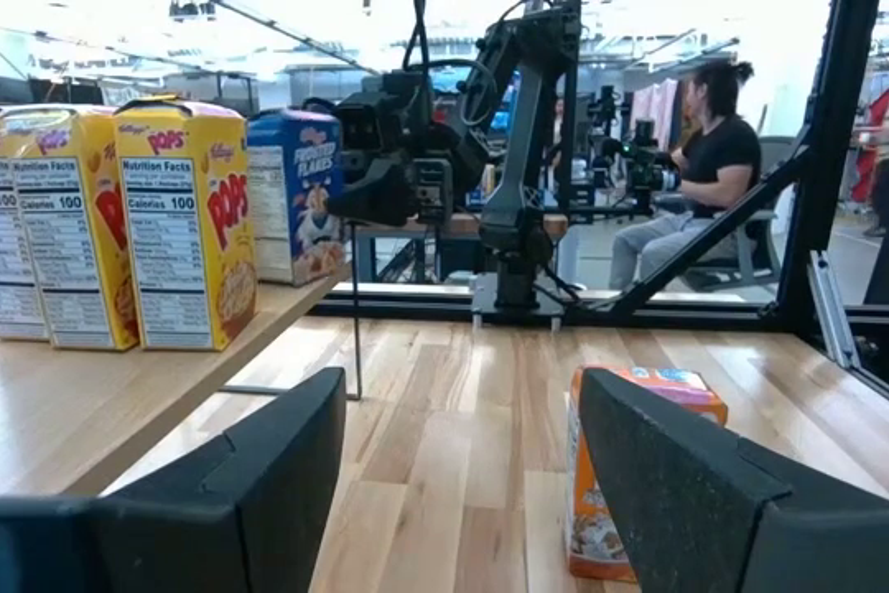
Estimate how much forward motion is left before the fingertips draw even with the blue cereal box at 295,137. About 0.303 m
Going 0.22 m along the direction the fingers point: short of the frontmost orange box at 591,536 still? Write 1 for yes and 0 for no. 0
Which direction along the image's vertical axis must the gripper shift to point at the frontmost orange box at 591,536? Down
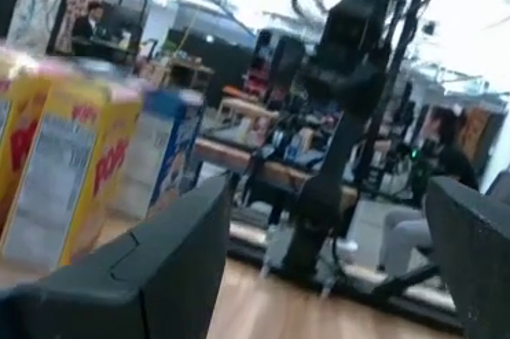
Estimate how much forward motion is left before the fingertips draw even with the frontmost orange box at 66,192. About 0.147 m
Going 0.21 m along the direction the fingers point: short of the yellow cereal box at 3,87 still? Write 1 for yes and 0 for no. 0
